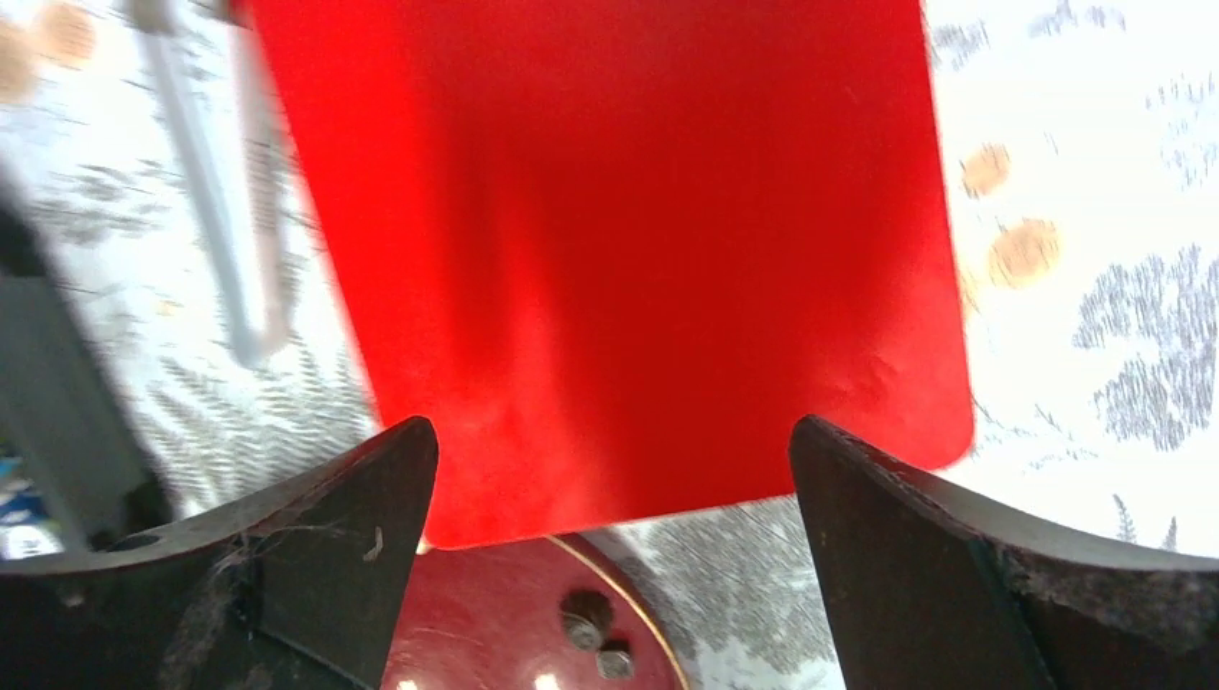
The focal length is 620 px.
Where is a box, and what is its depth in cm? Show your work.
Location: (618, 216)
Edges: (338, 275), (945, 193)
Size in the image = sqrt((945 - 338)^2 + (275 - 193)^2) = 613 px
Real size ≈ 19.4 cm
Distance = focal length * real size / size in the image = 620 * 19.4 / 613 = 19.6 cm
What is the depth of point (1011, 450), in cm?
27.5
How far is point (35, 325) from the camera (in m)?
0.29
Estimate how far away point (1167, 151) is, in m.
0.23
